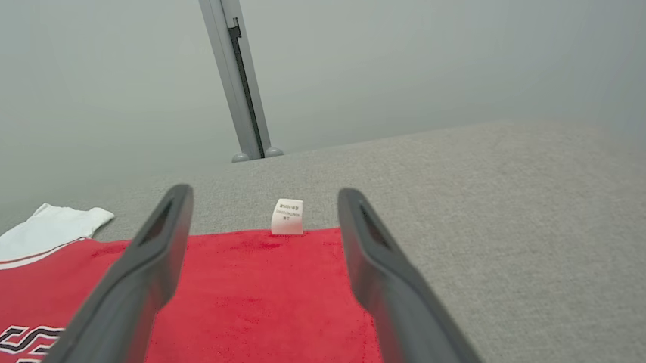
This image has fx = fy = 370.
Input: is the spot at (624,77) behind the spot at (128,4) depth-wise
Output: Yes.
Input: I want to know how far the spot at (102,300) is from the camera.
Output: From the lens, the spot at (102,300) is about 6.3 centimeters away.
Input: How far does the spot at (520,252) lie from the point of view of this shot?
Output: The camera's distance to the spot at (520,252) comes out to 26.6 centimeters.
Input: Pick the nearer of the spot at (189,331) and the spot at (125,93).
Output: In this photo, of the spot at (189,331) and the spot at (125,93), the one closer to the camera is the spot at (189,331).
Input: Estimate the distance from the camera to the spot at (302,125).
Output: The estimated depth of the spot at (302,125) from the camera is 72.3 centimeters.
